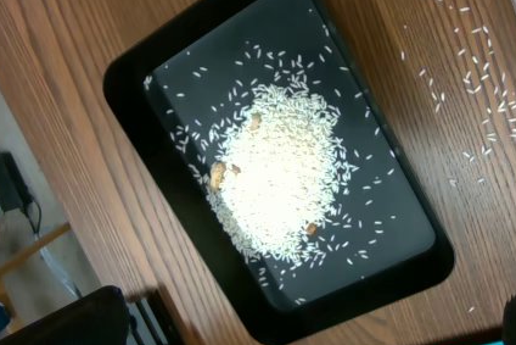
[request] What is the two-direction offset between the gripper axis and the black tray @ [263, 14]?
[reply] Left: 4.3 cm, up: 4.5 cm
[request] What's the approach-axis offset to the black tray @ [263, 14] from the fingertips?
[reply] 26.7 cm
